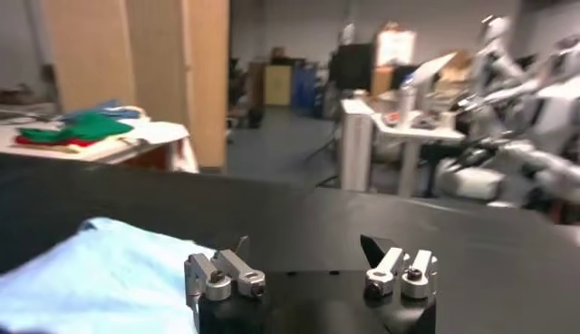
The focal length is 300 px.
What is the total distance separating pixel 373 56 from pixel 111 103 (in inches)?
64.73

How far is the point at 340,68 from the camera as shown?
7.212 ft

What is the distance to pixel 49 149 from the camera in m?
0.898

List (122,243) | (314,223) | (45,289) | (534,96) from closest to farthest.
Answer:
(45,289)
(122,243)
(314,223)
(534,96)

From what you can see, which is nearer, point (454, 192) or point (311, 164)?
point (454, 192)

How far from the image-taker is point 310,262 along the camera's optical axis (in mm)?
446

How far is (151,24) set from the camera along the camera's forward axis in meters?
2.145

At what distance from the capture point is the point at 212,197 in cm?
64.2

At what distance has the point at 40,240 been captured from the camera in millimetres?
469

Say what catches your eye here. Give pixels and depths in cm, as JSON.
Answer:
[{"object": "shirt", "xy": [100, 271], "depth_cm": 34.9}]

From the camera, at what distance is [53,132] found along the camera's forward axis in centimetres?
92.2

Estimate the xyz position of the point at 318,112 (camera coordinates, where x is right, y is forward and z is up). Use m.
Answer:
(0.596, 6.725, 1.353)

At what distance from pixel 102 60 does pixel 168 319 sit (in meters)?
2.488

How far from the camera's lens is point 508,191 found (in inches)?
111.75

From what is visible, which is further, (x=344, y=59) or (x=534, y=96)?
(x=344, y=59)

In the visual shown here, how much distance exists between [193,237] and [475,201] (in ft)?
9.134

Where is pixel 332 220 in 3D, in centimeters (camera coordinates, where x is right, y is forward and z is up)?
(7.6, 56.6, -9.0)

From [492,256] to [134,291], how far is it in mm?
521
